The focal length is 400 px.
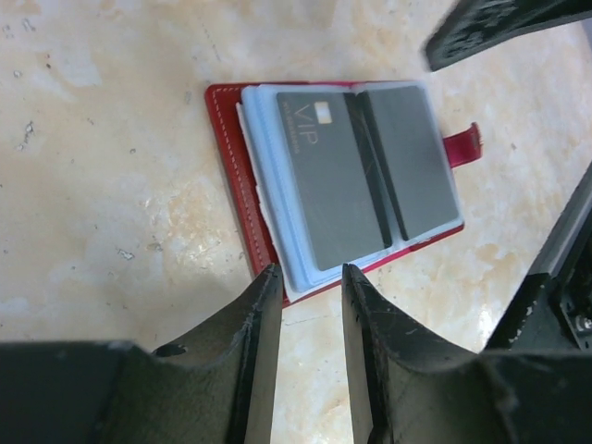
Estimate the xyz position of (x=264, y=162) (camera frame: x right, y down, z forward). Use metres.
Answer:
(-0.014, -0.026, 0.177)

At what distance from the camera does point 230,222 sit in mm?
176

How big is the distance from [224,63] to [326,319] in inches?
5.16

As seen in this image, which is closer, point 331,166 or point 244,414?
point 244,414

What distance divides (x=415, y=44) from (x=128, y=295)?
0.24 m

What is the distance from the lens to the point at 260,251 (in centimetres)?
17.8

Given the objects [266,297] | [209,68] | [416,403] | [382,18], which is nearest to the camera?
[416,403]

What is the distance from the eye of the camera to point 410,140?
232 millimetres

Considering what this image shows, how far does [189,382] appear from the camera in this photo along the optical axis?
0.04 m

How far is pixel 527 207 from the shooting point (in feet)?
1.07

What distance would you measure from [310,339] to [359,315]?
0.10 m

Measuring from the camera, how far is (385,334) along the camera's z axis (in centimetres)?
8.2

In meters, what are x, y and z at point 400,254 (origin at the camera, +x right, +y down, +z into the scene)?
(0.059, 0.019, 0.225)

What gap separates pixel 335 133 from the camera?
203 millimetres

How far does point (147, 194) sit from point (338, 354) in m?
0.12

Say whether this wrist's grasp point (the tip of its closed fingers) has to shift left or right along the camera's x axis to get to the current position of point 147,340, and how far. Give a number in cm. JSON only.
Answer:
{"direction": "left", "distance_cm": 6.1}

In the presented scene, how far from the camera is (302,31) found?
21.5 centimetres

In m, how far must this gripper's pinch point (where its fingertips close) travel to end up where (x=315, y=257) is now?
0.04

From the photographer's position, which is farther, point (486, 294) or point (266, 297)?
point (486, 294)

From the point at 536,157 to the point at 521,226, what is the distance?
0.08 m

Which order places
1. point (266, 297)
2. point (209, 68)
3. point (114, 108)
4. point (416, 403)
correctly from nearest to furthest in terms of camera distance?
point (416, 403), point (266, 297), point (114, 108), point (209, 68)

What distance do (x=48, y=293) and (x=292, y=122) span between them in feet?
0.39

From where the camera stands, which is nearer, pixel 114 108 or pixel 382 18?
pixel 114 108

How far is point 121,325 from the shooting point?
146 millimetres

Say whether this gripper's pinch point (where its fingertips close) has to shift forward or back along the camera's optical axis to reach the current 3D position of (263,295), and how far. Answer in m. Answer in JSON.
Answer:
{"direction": "back", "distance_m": 0.039}

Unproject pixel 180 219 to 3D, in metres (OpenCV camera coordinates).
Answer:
(-0.046, -0.001, 0.164)

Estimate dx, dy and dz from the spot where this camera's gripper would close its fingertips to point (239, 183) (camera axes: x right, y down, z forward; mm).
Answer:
(-30, -36, 27)
